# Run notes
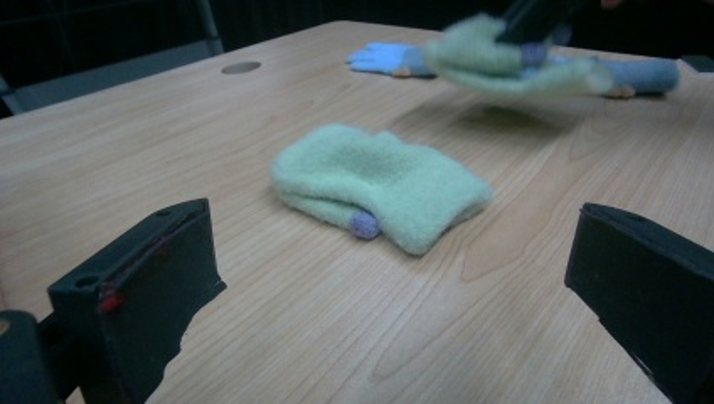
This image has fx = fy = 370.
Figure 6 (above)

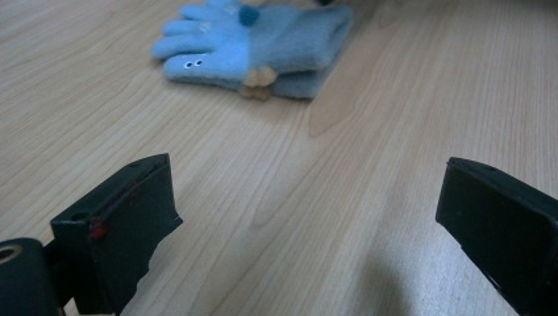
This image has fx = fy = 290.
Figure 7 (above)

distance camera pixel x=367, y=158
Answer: About 146 millimetres.
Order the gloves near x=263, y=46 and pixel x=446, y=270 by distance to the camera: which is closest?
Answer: Pixel x=446, y=270.
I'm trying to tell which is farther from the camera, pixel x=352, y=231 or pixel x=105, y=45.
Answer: Pixel x=105, y=45.
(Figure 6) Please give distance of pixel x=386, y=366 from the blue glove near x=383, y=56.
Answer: About 358 millimetres.
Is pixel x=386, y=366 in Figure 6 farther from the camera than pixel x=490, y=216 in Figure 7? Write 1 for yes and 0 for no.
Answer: 1
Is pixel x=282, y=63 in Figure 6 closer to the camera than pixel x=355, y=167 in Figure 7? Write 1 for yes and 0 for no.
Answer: 0
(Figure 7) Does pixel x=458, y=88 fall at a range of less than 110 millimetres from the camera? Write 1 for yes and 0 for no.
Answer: 0
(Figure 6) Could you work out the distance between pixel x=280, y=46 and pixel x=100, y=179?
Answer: About 352 millimetres.
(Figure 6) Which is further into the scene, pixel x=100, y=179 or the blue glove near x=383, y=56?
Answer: The blue glove near x=383, y=56.
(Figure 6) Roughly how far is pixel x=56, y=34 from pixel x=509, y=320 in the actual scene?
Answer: About 1741 millimetres.
